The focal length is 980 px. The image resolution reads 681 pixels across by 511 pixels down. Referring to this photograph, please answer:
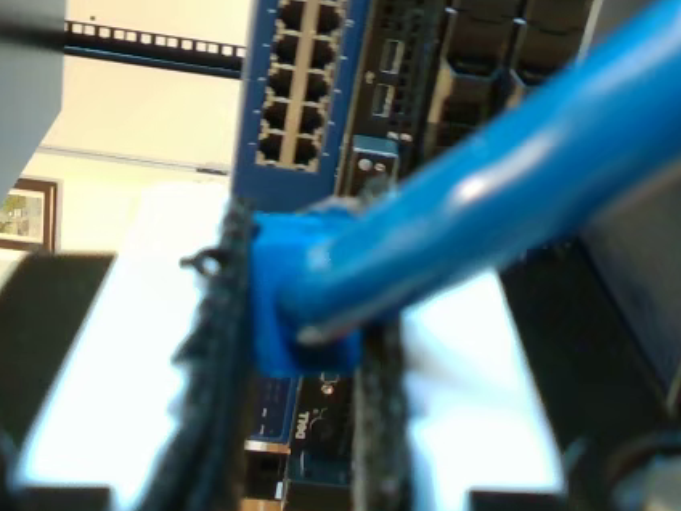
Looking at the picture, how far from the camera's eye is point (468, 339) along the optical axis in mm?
83

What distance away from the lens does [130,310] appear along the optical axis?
0.09 metres

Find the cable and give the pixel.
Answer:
(562,145)

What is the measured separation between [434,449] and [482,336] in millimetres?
15

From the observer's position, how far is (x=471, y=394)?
0.08 m

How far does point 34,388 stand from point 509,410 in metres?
0.04

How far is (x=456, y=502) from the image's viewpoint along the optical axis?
66 millimetres

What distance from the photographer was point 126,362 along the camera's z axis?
0.08 meters

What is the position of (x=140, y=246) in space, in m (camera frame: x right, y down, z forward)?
(-0.019, -0.001, 0.095)

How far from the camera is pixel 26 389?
0.07 meters

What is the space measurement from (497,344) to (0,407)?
0.129 feet

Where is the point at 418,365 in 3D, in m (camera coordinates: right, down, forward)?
(0.006, 0.009, 0.079)

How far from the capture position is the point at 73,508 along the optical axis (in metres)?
0.06

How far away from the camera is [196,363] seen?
0.255 feet

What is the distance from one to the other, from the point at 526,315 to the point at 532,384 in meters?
0.01
